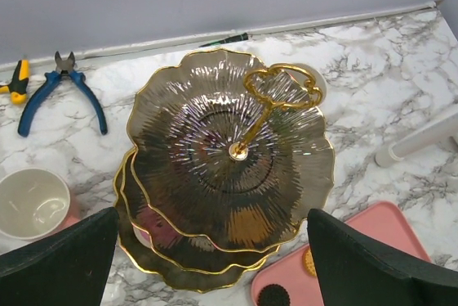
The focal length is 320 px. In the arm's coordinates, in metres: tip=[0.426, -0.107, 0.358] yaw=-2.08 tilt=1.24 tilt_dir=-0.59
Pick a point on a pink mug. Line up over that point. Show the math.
Pink mug: pixel (32, 204)
Where the gripper would land: (177, 258)
Error right in the picture ≈ -0.182 m
Error up in the picture ≈ 0.072 m
Picture right, in the arm's axes = (cos(yaw), sin(yaw)) = (cos(-2.08), sin(-2.08)) = (-0.487, -0.873)
Picture up, in the arm's axes = (-sin(yaw), cos(yaw)) = (0.873, -0.487)
Move = error right * picture right + error up * picture up = -0.182 * (-0.487, -0.873) + 0.072 * (0.873, -0.487) = (0.151, 0.124) m
New position = tip + move = (0.426, -0.107) + (0.151, 0.124) = (0.577, 0.017) m
Length of the move = sqrt(0.151^2 + 0.124^2) = 0.195 m
Lined up before the move (within 0.02 m)? 0.195 >= 0.02, so no
